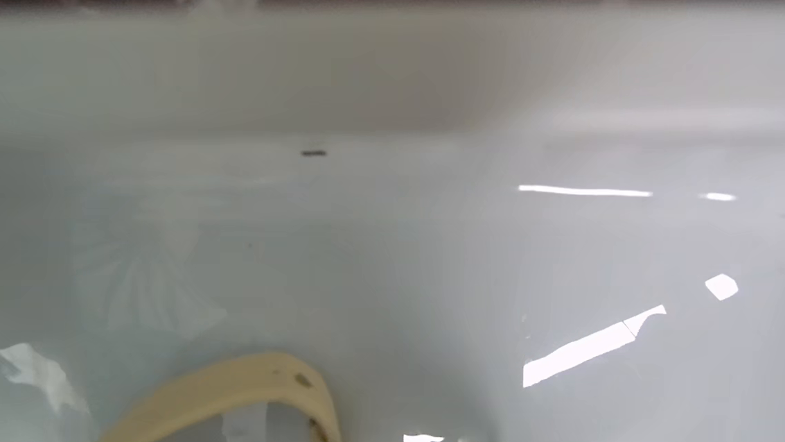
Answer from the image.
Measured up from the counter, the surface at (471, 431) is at 0 centimeters.
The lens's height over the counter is 8 centimeters.
